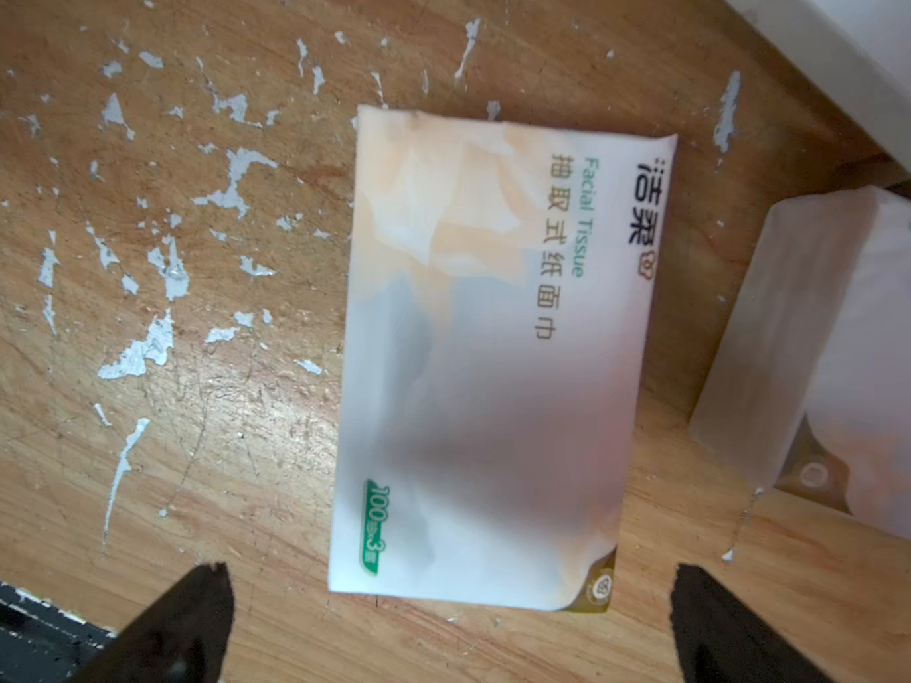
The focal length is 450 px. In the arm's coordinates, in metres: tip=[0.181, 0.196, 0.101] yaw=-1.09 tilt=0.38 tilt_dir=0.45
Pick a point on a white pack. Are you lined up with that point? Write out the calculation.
White pack: pixel (507, 234)
Going straight down, the gripper lands at: (458, 507)
Offset right in the picture ≈ 0.012 m
Offset up in the picture ≈ 0.076 m
Picture right, in the arm's axes = (cos(yaw), sin(yaw)) = (cos(-1.09), sin(-1.09)) = (0.462, -0.887)
Picture up, in the arm's axes = (-sin(yaw), cos(yaw)) = (0.887, 0.462)
Move = offset right · picture right + offset up · picture up = 0.012 · (0.462, -0.887) + 0.076 · (0.887, 0.462) = (0.073, 0.024) m
Target = tip + move = (0.181, 0.196) + (0.073, 0.024) = (0.254, 0.220) m
Distance to move = √(0.073² + 0.024²) = 0.077 m
Lined up (within 0.02 m)? 0.077 ≥ 0.02, so no
